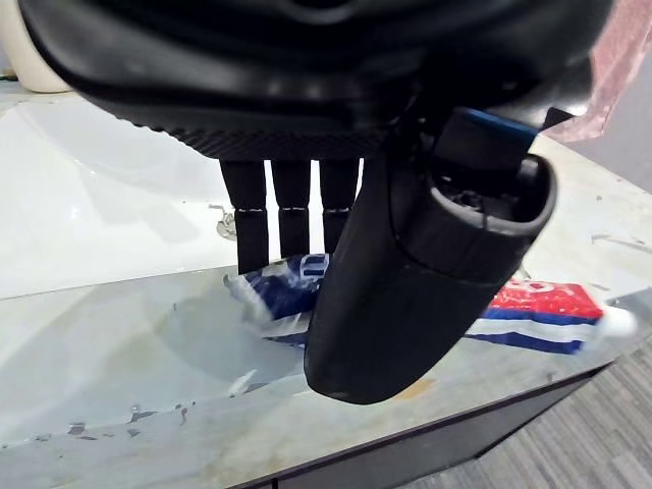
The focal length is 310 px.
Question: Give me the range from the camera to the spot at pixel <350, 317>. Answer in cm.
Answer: 6.6

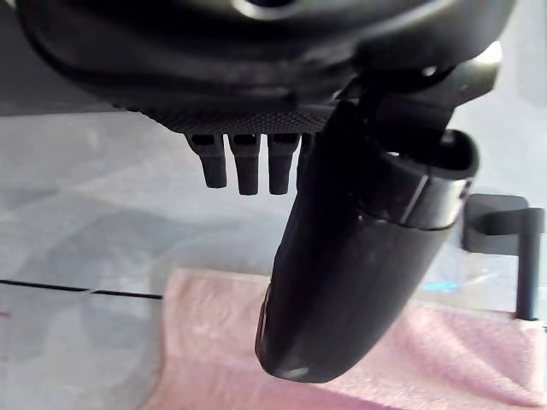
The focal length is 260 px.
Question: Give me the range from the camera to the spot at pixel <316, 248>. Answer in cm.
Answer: 6.5

